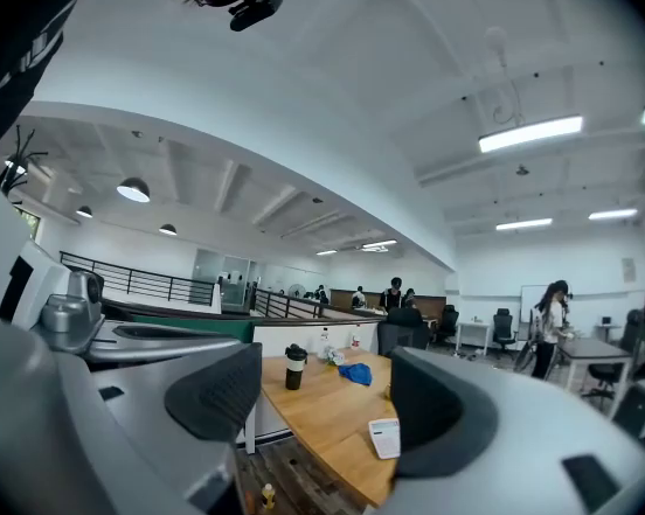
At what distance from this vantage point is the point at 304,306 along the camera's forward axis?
3.763 metres

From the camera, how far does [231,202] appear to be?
16.028 feet

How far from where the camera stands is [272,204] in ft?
16.042

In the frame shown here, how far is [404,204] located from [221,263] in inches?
219.57

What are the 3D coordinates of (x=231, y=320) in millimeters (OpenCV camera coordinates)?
(-530, 368, 929)

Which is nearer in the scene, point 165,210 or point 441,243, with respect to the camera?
point 441,243

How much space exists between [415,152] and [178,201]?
20.974 ft

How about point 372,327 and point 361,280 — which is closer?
point 372,327

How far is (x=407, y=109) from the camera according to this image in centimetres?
175.2

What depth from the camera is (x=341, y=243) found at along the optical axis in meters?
5.984

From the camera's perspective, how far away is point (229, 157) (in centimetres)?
115.6

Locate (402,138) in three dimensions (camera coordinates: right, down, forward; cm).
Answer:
(118.9, -177.9, 221.8)

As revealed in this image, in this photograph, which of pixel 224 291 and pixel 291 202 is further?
pixel 224 291

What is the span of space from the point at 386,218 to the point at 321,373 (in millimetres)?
1802

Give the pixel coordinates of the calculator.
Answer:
(385,438)

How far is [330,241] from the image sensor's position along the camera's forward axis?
20.000 ft

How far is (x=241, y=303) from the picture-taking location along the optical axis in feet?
18.123

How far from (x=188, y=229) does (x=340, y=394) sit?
600.3cm
